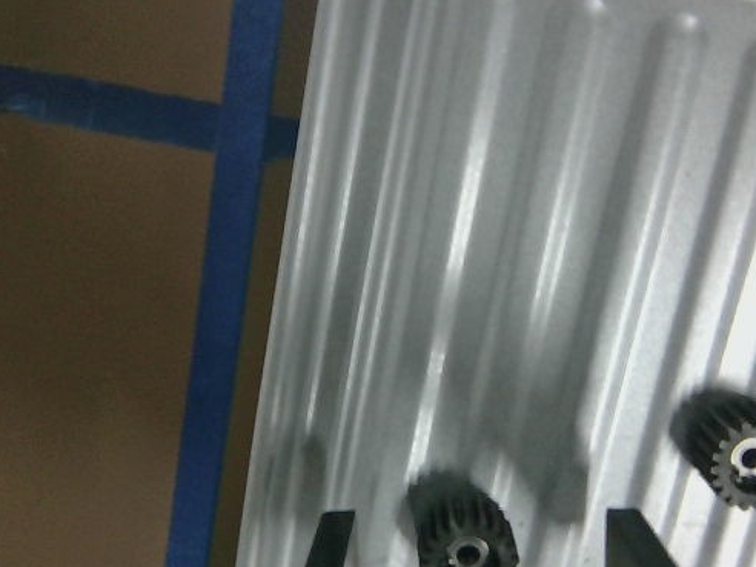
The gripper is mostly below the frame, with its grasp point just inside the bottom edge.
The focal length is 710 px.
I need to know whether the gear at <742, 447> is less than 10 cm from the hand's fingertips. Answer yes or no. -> Yes.
